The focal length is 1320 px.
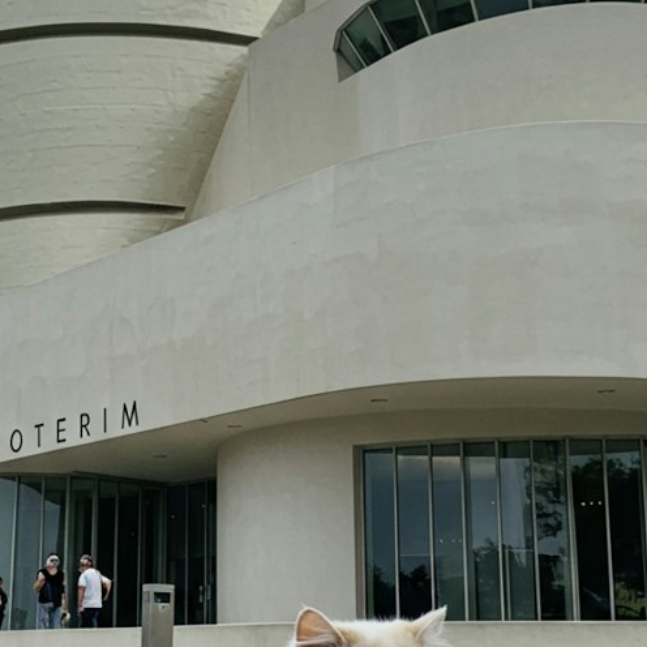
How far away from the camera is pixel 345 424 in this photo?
88.8 ft

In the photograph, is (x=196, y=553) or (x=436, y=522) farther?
(x=196, y=553)

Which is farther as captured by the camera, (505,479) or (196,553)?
(196,553)

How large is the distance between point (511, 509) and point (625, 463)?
2.40 metres

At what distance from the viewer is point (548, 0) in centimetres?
2821

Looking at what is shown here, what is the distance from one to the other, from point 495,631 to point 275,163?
47.4ft

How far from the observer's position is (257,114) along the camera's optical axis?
3308 cm

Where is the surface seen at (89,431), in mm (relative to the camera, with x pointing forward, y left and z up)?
(29099, 5211, -2391)

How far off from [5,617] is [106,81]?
1432 centimetres

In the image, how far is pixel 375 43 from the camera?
30562 mm

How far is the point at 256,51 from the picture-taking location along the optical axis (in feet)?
111

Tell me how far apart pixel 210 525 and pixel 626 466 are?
1174 centimetres

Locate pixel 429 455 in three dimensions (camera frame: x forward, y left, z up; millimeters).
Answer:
(26764, -2140, -2681)

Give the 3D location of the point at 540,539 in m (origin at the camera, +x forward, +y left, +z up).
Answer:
(26.13, -4.27, -4.26)

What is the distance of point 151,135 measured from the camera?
35.2 m

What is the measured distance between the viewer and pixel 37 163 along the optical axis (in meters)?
35.4

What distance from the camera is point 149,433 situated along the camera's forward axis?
27891mm

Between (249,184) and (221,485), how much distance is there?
784 cm

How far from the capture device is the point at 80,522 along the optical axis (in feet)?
110

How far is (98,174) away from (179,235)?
8.03 m
